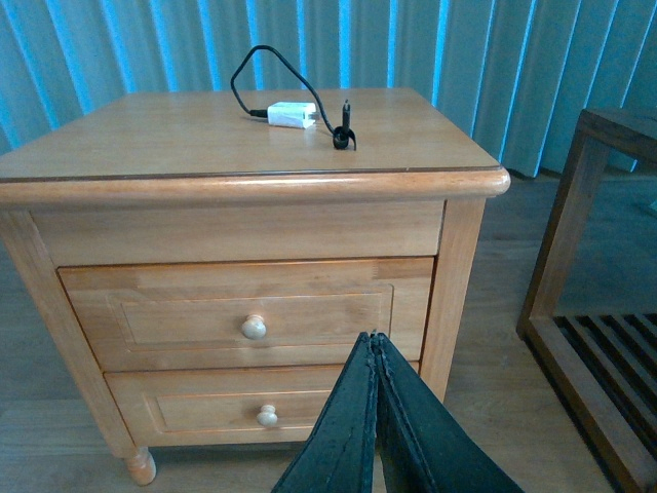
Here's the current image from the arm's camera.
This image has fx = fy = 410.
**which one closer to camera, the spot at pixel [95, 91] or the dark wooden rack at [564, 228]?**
The dark wooden rack at [564, 228]

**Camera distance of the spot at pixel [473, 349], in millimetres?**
837 millimetres

